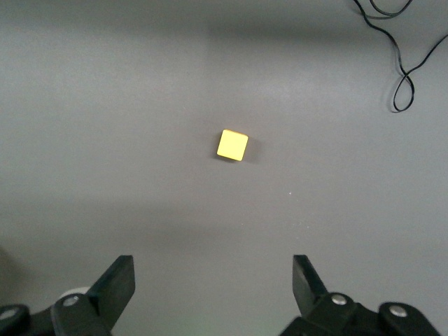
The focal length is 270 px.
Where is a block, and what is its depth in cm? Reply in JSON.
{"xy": [232, 146], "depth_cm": 52.3}
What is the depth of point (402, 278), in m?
0.60
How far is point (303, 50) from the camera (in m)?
0.54
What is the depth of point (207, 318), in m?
0.64
